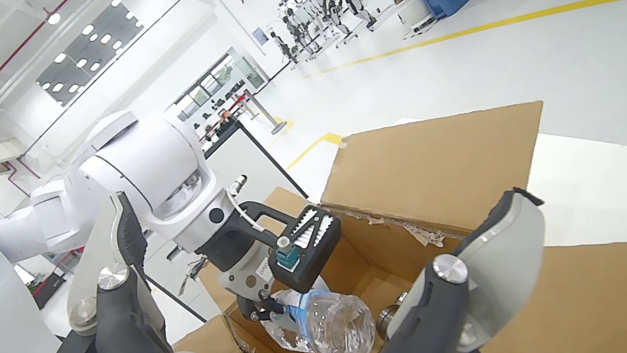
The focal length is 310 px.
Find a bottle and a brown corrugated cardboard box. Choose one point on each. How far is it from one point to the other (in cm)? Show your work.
Bottle: pixel (333, 325), depth ≈ 28.6 cm
Brown corrugated cardboard box: pixel (398, 177), depth ≈ 37.3 cm
Offset across the image ≈ 15.6 cm
Depth offset = 37.3 - 28.6 = 8.7 cm
Distance = √(offset across the image² + depth offset²) = √(15.6² + 8.7²) = 17.9 cm
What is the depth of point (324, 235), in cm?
24.9
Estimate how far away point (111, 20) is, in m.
5.585
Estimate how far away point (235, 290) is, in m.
0.309
